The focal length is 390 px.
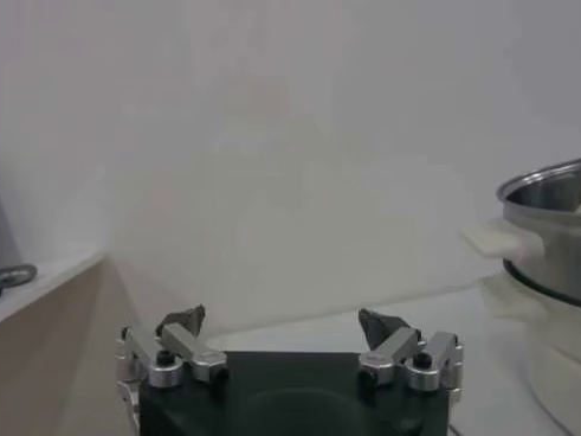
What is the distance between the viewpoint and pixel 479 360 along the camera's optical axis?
488 mm

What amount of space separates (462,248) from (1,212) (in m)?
0.86

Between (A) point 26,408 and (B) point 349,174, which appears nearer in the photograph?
(B) point 349,174

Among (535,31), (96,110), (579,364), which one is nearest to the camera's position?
(579,364)

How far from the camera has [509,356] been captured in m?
0.48

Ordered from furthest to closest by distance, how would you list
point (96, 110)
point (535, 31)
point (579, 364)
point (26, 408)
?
point (26, 408)
point (96, 110)
point (535, 31)
point (579, 364)

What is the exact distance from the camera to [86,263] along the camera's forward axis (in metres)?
0.67

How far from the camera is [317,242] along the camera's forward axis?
70.0 centimetres

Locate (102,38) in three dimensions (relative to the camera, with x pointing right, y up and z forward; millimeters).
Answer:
(-327, 311, 659)

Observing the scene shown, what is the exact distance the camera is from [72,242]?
0.73 m

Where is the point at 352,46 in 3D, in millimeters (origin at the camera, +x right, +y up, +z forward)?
(99, 277, 643)

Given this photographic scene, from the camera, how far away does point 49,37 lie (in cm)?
66.4

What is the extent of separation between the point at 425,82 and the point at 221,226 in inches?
16.52

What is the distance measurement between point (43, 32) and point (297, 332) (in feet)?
2.25

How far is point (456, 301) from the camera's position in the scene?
652 millimetres

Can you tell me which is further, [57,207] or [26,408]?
[26,408]

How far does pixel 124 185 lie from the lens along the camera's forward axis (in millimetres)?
702

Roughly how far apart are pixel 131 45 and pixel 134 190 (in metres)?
0.25

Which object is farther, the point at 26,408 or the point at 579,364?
the point at 26,408

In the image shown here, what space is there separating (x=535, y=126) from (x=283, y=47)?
1.400ft

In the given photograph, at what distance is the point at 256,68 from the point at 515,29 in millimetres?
409

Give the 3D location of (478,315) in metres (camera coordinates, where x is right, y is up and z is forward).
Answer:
(0.278, -0.145, 0.592)

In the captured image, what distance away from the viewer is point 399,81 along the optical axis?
649 millimetres
